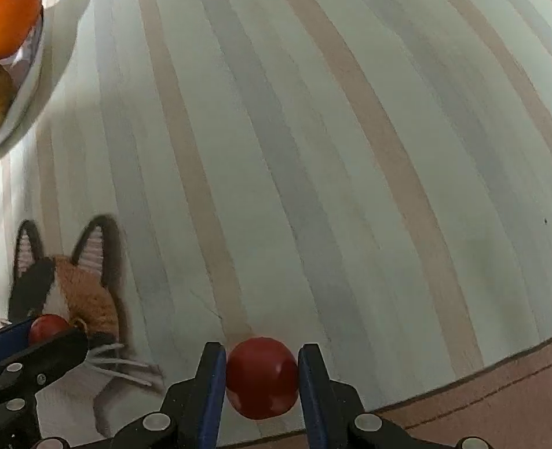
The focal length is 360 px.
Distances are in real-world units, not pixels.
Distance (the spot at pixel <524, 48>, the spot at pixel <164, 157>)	20.2 cm.
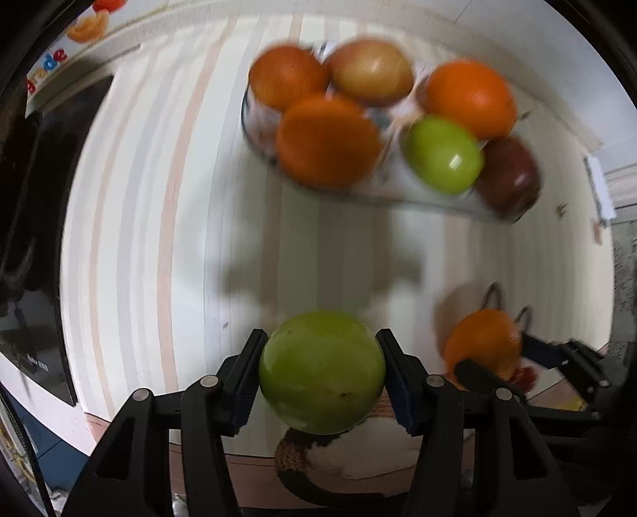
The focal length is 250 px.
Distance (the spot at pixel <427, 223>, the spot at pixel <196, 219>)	17.9 cm.
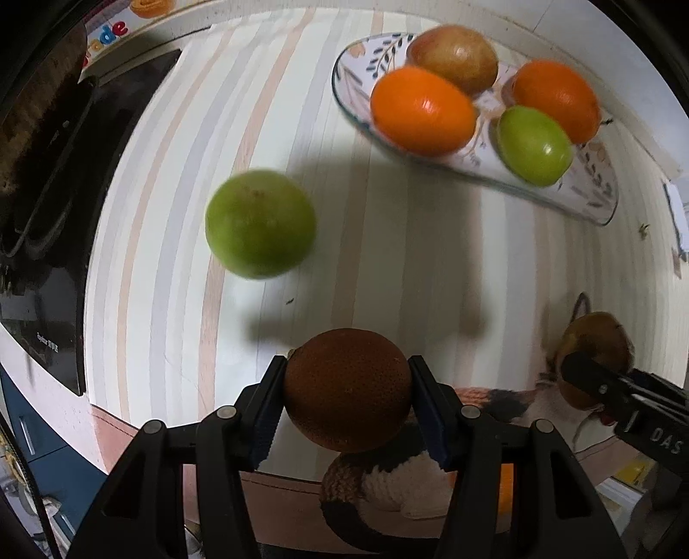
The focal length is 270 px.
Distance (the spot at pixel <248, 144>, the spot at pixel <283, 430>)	19.2 cm.
